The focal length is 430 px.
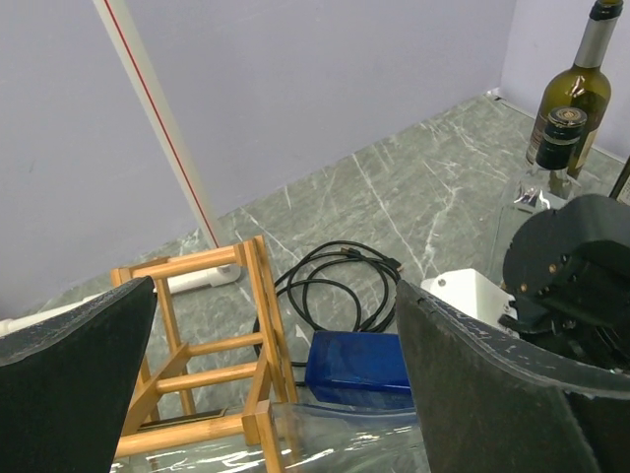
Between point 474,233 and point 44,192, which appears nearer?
point 44,192

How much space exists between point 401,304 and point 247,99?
1.899ft

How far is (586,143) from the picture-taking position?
0.574m

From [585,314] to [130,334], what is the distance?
24.4 cm

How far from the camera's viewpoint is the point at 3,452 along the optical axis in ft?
0.225

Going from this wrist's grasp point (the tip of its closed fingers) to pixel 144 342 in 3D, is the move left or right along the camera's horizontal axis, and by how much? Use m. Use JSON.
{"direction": "left", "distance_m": 0.042}

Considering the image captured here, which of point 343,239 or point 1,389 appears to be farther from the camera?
point 343,239

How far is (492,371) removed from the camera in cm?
8.0

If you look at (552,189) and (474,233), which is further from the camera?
(474,233)

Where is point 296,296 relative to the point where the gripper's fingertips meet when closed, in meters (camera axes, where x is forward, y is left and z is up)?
(0.470, 0.013, -0.068)

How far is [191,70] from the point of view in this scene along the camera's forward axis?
1.925ft

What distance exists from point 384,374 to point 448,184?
17.13 inches

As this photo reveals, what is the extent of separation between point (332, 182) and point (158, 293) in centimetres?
42.2

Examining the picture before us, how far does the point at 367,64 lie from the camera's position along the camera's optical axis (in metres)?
0.729

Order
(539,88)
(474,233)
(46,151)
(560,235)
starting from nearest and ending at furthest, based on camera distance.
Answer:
1. (560,235)
2. (46,151)
3. (474,233)
4. (539,88)

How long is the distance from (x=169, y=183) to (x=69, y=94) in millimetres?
195

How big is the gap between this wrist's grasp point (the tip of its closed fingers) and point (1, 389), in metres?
0.090

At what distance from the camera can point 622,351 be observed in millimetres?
269

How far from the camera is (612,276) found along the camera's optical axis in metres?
0.235

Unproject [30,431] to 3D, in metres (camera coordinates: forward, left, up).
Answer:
(0.075, 0.053, -0.036)

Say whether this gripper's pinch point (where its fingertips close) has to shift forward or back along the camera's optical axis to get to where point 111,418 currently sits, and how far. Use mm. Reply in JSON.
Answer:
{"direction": "back", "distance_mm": 37}

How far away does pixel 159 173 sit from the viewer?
0.655 m

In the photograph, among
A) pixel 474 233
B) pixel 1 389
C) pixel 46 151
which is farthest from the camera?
pixel 474 233

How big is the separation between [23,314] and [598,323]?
2.537 ft

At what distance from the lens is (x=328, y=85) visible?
713mm

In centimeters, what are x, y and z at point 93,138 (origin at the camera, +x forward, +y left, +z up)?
(57.3, 30.9, 13.6)

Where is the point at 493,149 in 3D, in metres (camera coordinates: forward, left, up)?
(0.787, -0.323, 0.158)
